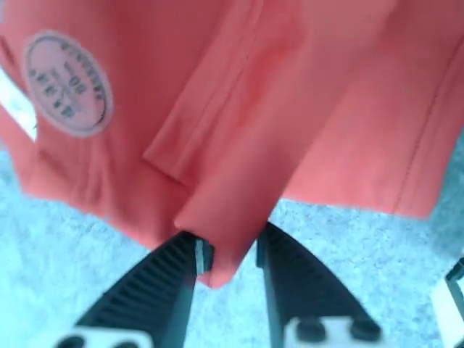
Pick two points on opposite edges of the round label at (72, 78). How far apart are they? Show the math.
Real span ≈ 3.3 cm
Edges: (37, 106), (96, 61)
Span in pixels = √((96 - 37)² + (106 - 61)²) = 74 px
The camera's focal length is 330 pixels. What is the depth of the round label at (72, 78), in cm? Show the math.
Distance = focal length · real span / span in pixels = 330 · 3.3 / 74 = 14.7 cm
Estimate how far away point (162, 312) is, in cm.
8.7
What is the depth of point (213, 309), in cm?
20.4
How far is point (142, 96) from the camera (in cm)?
14.2
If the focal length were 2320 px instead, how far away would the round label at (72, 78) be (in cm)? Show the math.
Distance = focal length · real span / span in pixels = 2320 · 3.3 / 74 = 103.5 cm
